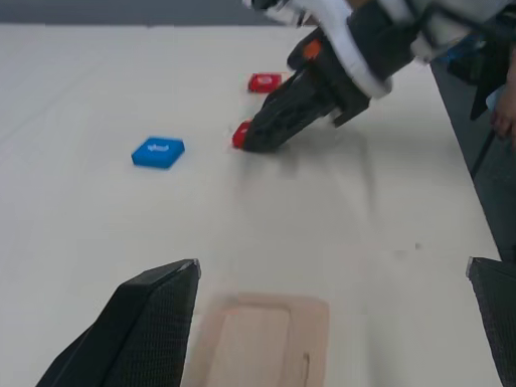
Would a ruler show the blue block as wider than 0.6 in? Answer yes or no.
yes

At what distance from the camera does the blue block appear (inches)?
11.7 in

